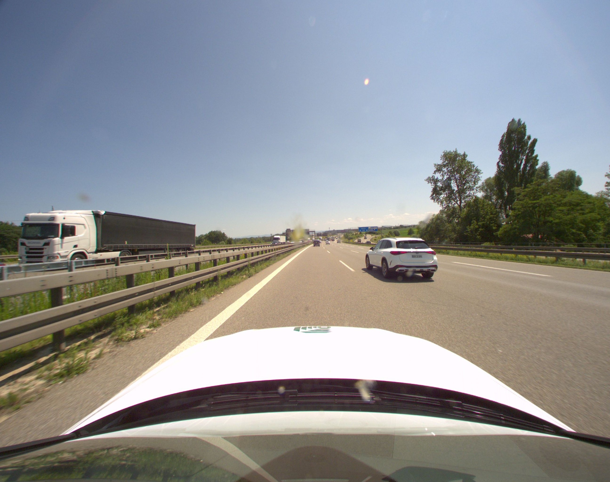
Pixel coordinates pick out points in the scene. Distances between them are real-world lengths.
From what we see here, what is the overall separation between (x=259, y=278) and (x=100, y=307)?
620 cm

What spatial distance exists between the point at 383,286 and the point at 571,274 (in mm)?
9131

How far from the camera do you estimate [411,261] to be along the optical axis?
723 cm

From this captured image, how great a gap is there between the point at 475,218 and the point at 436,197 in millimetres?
18932

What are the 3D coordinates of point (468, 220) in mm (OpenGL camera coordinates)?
(37723, 4499, -54127)

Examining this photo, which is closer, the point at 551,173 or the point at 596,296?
the point at 596,296

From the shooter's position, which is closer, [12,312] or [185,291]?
[12,312]

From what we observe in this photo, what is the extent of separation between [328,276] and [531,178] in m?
68.7

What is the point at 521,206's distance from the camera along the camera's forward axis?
3421cm

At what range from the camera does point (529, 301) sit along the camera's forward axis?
5.48m

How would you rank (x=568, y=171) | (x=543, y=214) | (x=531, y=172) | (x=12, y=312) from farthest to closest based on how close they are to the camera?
(x=568, y=171)
(x=531, y=172)
(x=543, y=214)
(x=12, y=312)

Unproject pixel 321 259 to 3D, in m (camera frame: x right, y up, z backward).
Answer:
(1.04, -1.66, -19.71)

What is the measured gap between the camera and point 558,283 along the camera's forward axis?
7.78m

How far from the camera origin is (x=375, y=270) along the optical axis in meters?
10.6

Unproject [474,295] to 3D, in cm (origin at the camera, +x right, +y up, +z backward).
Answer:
(451, -150, -624)

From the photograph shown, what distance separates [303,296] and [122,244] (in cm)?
1984

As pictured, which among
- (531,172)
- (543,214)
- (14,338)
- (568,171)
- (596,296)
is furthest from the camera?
(568,171)

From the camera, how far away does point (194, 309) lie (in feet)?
17.0

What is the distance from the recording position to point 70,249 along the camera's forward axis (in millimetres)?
15360

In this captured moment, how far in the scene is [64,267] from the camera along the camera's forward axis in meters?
5.72

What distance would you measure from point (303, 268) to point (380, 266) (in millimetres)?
4825

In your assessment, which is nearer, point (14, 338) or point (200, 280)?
point (14, 338)

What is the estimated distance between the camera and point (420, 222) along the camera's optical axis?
243ft
